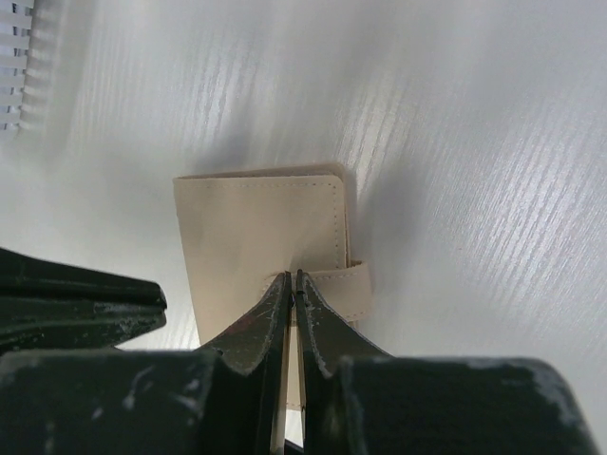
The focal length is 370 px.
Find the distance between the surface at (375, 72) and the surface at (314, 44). Estimated: 2.6 centimeters.
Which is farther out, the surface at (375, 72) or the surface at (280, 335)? I'd go with the surface at (375, 72).
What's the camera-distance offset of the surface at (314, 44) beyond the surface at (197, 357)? Roughly 10.9 centimeters.
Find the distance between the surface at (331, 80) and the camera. The surface at (331, 80) sits about 14.3 centimeters away.
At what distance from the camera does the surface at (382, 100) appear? Its depth is about 13.9 centimeters.
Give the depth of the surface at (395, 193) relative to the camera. The surface at (395, 193) sits about 14.5 centimeters away.
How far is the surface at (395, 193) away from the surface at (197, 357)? roughly 12.3 centimeters
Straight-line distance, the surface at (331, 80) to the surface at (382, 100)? Around 2.1 centimeters.
